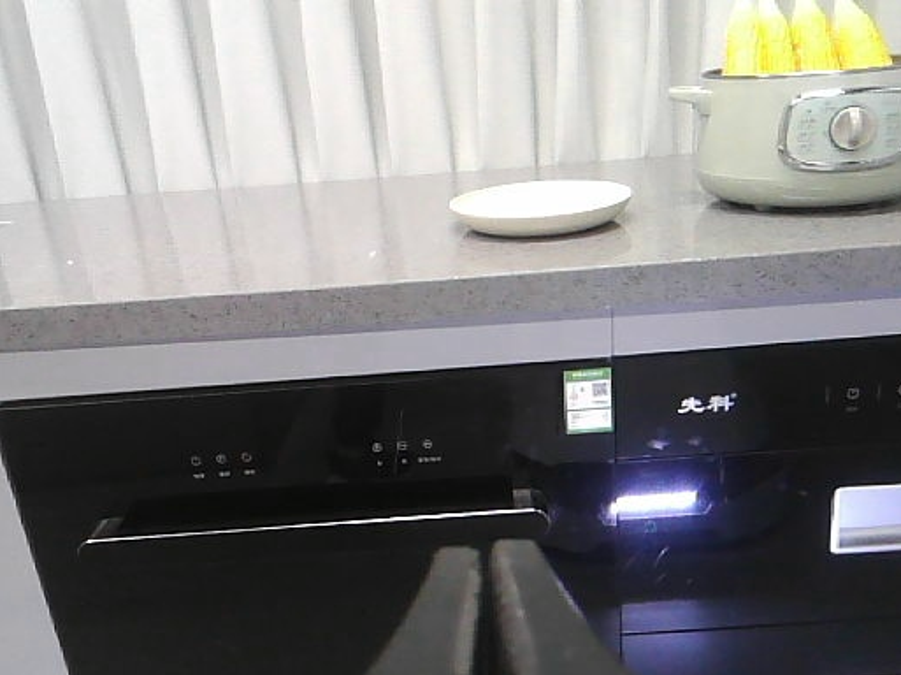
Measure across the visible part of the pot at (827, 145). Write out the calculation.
True size ~ 12.4 cm
Opposite edges: (821, 72), (832, 205)
Size in pixels = sqrt((832 - 821)**2 + (205 - 72)**2) = 133 px
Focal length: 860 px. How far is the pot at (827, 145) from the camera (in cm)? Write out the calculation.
Depth = focal length * true size / size in pixels = 860 * 12.4 / 133 = 80.2 cm
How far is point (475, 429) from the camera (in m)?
0.826
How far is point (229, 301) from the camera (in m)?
0.772
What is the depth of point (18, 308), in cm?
77.7
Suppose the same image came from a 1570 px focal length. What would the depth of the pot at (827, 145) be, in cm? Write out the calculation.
Depth = focal length * true size / size in pixels = 1570 * 12.4 / 133 = 146.4 cm
